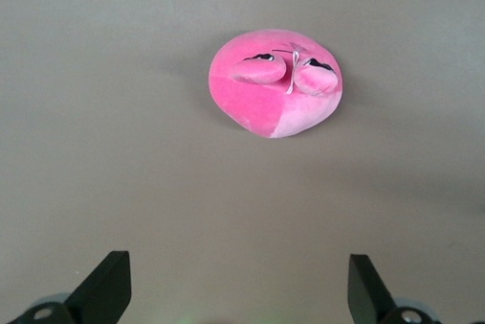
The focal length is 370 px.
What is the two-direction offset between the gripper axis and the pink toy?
To line the gripper up with the pink toy, it should move 2.5 centimetres to the right and 10.2 centimetres up.
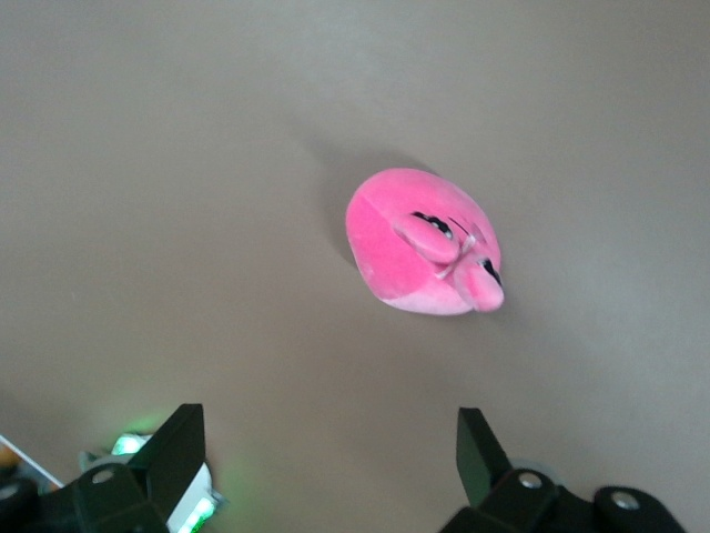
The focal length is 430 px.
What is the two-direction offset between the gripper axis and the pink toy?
To line the gripper up with the pink toy, it should move 6.5 centimetres to the right and 7.1 centimetres up.
